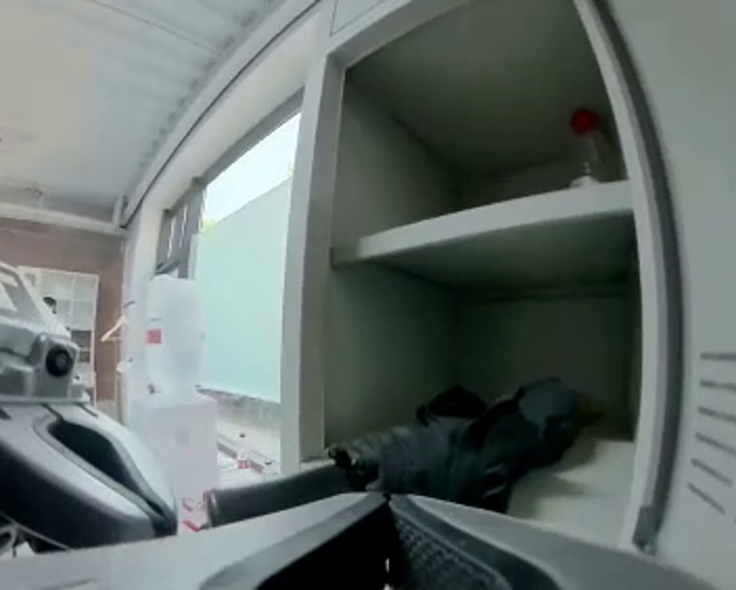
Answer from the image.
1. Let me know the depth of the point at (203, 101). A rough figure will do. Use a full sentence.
The point at (203, 101) sits 1993 mm from the camera.
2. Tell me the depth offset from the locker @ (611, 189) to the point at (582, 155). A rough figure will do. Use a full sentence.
The range offset of the point at (582, 155) beyond the locker @ (611, 189) is 209 mm.
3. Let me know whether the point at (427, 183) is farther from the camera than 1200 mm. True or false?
False
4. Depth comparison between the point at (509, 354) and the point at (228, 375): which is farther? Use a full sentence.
Ranking the point at (509, 354) and the point at (228, 375) by depth, the farther comes out as the point at (228, 375).
